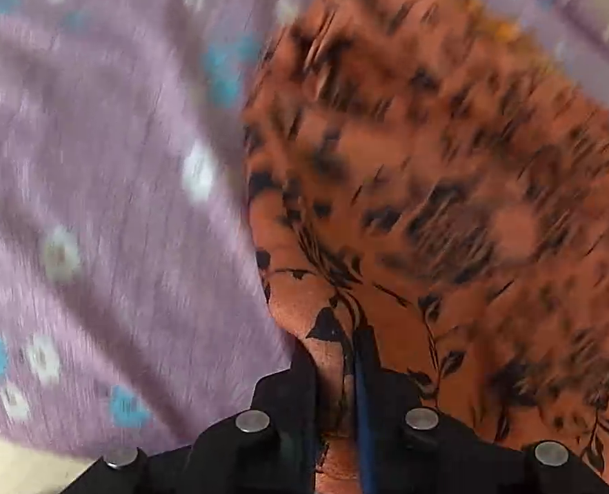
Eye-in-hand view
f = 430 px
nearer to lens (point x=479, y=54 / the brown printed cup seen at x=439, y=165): brown printed cup not found
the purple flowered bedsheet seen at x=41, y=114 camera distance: 207 mm
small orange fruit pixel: not in view
